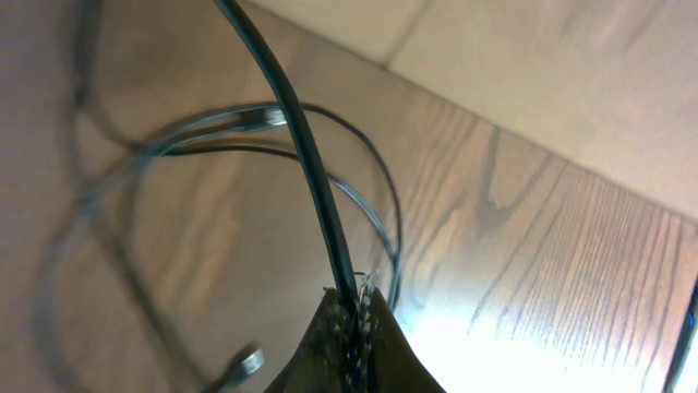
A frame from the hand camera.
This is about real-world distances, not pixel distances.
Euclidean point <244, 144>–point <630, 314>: 41.5 cm
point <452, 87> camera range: 32.1 cm
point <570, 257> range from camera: 34.9 cm
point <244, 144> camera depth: 31.0 cm
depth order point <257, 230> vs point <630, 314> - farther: point <630, 314>
